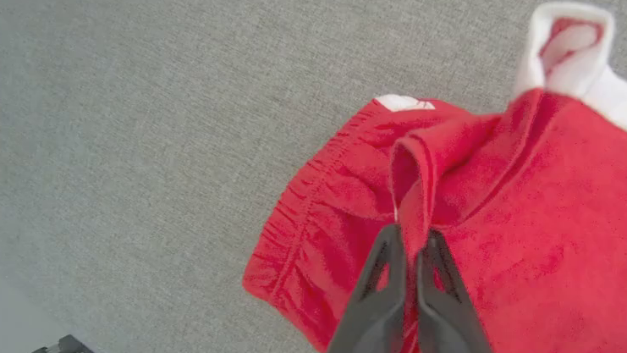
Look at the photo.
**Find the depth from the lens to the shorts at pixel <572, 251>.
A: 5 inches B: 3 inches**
A

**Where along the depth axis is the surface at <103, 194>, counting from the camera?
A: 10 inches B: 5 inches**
A

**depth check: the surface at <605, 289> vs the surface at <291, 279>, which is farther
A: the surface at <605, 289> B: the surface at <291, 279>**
B

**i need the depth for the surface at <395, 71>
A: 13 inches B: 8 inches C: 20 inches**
B

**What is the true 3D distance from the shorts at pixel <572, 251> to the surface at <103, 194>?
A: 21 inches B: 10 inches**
B

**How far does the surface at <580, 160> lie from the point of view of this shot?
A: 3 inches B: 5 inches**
B

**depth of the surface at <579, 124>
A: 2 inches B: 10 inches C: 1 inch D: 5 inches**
D

